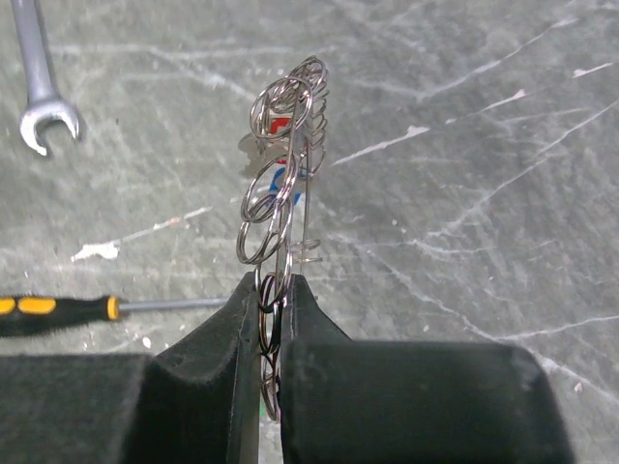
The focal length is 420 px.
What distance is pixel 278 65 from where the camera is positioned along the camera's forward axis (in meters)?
0.390

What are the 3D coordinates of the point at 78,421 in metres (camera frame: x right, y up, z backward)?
(-0.017, -0.014, -0.030)

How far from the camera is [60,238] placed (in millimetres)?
330

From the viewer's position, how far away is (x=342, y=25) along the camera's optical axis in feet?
1.344

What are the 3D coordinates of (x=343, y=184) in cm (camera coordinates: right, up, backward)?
(3.0, 4.2, -37.3)

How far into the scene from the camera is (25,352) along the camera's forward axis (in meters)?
0.309

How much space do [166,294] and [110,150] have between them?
133mm

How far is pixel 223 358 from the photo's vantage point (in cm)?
7.2

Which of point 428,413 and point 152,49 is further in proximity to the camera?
point 152,49

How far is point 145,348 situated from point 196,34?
28.4 cm

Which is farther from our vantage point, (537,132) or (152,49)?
(537,132)

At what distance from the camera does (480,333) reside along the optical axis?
1.183 ft

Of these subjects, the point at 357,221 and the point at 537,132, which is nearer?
the point at 357,221

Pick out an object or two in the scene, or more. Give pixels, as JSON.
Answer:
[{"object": "keyring", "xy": [305, 199]}]

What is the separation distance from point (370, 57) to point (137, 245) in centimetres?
27.7

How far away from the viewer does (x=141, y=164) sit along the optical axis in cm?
35.2

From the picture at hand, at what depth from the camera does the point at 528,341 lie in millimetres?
365

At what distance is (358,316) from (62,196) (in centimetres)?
26.4
